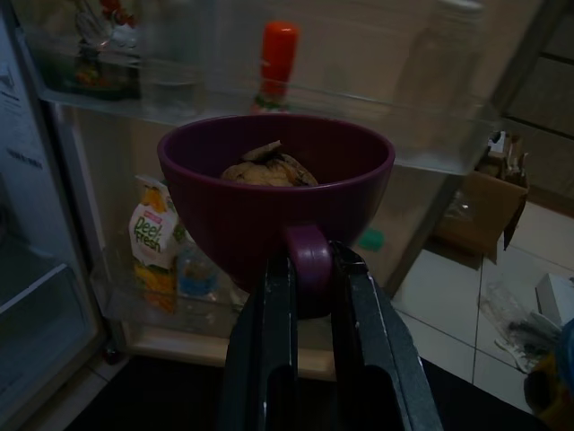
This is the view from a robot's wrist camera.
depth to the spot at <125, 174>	45.4 centimeters
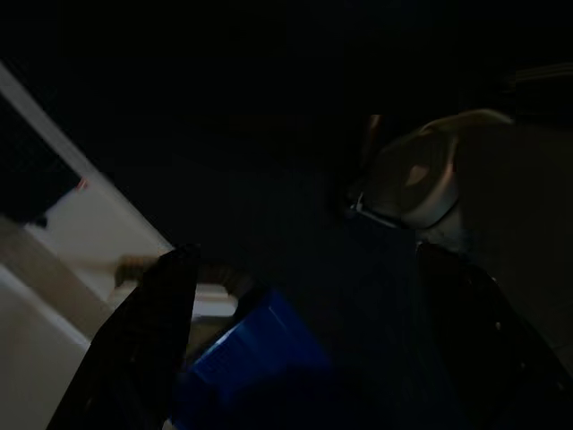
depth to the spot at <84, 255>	60.2 centimeters
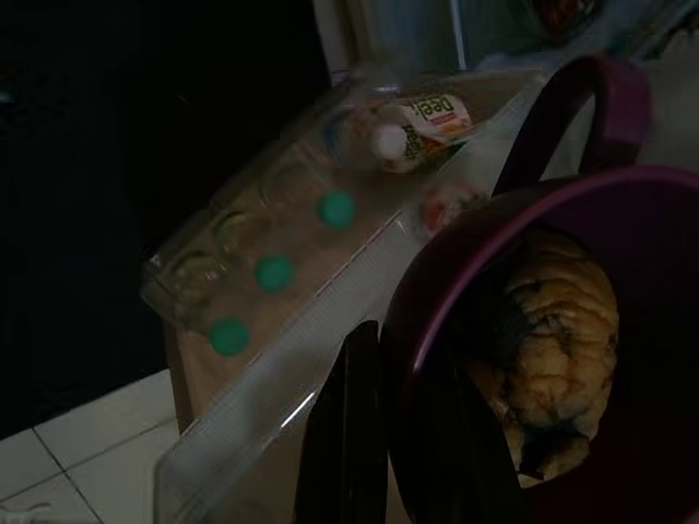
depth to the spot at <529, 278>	10.7 centimeters
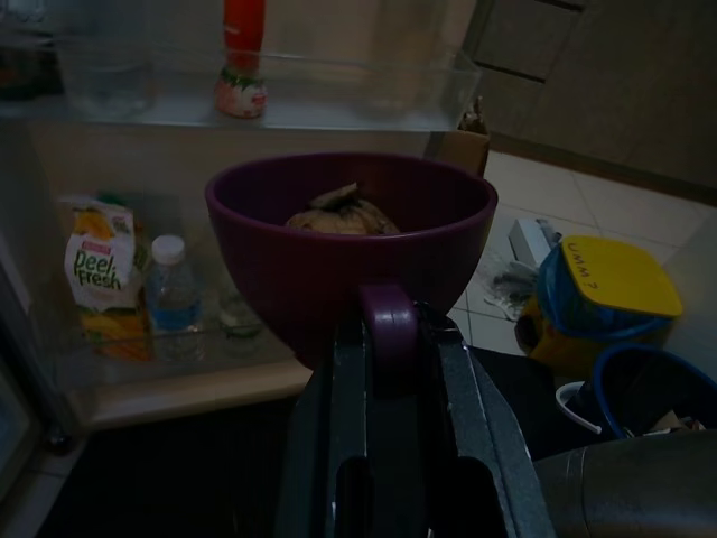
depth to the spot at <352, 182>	18.3 centimeters
